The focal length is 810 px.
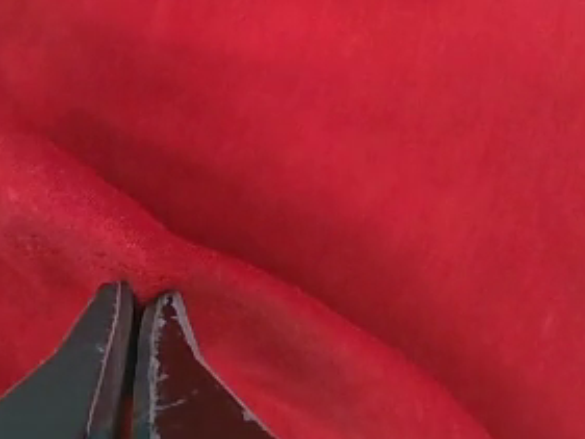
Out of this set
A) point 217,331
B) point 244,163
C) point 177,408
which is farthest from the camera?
point 244,163

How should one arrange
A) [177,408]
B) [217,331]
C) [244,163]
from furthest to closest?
[244,163] → [217,331] → [177,408]

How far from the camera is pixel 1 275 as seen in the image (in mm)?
218

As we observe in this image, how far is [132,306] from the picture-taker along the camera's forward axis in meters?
0.13

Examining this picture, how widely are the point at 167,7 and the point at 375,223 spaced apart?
3.21 inches

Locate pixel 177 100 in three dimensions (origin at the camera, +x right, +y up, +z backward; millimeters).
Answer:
(-31, 32, -217)

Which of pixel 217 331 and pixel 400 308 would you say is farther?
pixel 400 308

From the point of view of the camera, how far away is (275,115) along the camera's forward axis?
0.722 feet

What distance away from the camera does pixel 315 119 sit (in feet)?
0.73

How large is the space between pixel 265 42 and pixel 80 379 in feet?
0.45

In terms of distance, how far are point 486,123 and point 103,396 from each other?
0.515 ft

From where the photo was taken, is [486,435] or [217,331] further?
[486,435]

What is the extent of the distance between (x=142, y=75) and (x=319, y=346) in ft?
0.28

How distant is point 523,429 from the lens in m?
0.24

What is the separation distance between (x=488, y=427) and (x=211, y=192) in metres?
0.10

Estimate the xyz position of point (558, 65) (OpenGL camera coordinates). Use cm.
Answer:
(6.9, 4.1, -22.1)

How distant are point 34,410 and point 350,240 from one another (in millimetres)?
149

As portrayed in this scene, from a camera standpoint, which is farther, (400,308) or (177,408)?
(400,308)

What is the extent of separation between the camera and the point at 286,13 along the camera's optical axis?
21.4 cm

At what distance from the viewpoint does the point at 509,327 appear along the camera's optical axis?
23.7 centimetres

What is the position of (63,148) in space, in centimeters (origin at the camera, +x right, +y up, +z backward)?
(-6.3, 1.9, -21.6)

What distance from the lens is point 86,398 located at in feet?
0.30

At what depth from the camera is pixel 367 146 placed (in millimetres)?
224
